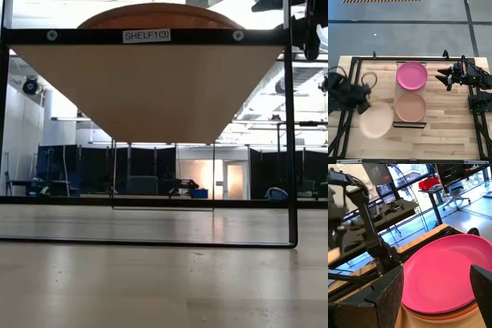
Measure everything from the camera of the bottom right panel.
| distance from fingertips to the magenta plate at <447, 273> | 19.3 centimetres |
